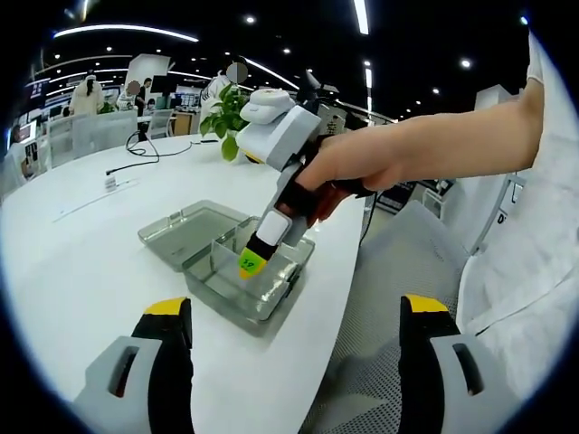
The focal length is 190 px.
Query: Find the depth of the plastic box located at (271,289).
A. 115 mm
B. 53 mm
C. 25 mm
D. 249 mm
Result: D
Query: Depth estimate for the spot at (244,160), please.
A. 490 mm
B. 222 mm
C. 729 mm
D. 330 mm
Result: C
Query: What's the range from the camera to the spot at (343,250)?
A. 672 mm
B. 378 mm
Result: B
